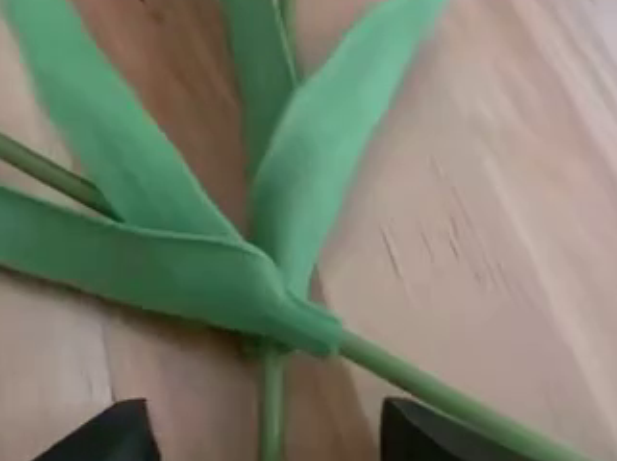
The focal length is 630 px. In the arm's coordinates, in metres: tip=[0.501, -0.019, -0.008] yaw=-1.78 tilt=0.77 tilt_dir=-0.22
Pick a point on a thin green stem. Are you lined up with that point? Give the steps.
Thin green stem: pixel (271, 454)
Spot straight below the gripper: (276, 424)
Offset right in the image ≈ -0.001 m
Offset up in the image ≈ -0.005 m
Image right, in the arm's axes = (cos(yaw), sin(yaw)) = (cos(-1.78), sin(-1.78)) = (-0.208, -0.978)
Image up, in the arm's axes = (-sin(yaw), cos(yaw)) = (0.978, -0.208)
Move = offset right × image right + offset up × image up = -0.001 × (-0.208, -0.978) + (-0.005) × (0.978, -0.208) = (-0.005, 0.002) m
New position = tip + move = (0.501, -0.019) + (-0.005, 0.002) = (0.496, -0.017) m
Distance to move = √((-0.005)² + 0.002²) = 0.005 m
Lined up (within 0.02 m)? 0.005 < 0.02, so yes
